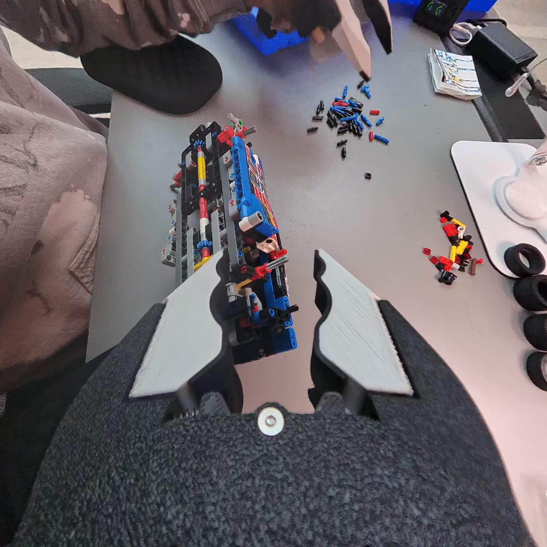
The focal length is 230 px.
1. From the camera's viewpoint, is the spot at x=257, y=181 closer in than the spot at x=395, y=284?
Yes.
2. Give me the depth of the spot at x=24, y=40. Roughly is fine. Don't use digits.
One hundred sixteen centimetres.
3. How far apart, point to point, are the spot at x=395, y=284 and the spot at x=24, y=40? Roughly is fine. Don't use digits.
Two hundred four centimetres.
